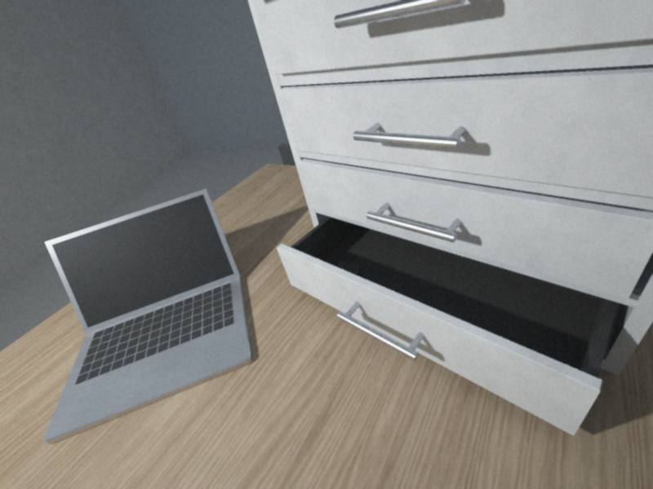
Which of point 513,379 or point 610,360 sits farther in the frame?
point 610,360

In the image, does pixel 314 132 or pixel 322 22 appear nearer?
pixel 322 22

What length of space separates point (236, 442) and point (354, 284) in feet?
0.808

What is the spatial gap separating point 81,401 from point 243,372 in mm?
252

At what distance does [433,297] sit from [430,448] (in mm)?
203

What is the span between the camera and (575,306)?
41.8cm

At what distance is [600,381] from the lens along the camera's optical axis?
10.44 inches

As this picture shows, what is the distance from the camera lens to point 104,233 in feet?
1.963

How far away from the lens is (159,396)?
46.1 centimetres

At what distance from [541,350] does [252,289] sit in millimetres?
468

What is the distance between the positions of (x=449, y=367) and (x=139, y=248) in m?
0.571

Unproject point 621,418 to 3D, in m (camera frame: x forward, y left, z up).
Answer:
(0.331, -0.308, -0.182)

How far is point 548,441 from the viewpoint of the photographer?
1.080 ft

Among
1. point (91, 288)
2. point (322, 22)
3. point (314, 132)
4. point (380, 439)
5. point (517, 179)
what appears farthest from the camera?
point (91, 288)

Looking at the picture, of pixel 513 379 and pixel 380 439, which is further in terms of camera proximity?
pixel 380 439

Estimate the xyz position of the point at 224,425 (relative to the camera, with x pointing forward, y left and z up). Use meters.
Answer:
(0.416, 0.133, -0.237)

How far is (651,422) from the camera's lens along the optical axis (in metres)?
0.323

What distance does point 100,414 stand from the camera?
0.455 meters

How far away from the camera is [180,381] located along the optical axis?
1.545 feet

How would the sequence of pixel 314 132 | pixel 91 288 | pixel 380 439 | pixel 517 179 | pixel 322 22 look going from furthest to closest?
pixel 91 288
pixel 314 132
pixel 380 439
pixel 322 22
pixel 517 179

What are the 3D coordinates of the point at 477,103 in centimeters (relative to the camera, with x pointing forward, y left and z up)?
(28.4, -13.5, 12.7)

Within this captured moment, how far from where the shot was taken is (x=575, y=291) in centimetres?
43.4

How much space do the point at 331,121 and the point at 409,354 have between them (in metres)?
0.303
